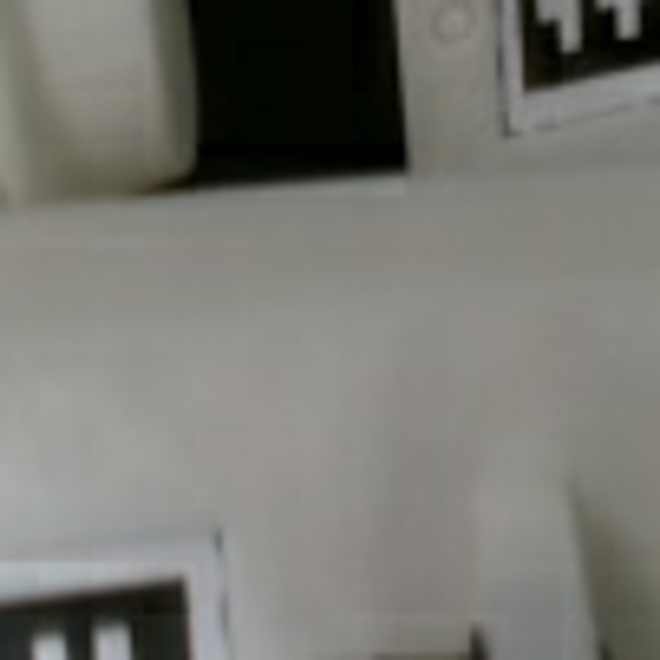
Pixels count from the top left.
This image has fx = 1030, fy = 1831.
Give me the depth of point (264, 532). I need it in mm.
approximately 78 mm
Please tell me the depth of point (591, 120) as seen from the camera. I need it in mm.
approximately 126 mm
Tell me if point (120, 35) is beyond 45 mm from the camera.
yes
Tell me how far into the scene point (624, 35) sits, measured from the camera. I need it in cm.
approximately 12.3 cm
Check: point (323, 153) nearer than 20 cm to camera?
yes
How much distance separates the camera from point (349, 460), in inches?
approximately 3.0 in
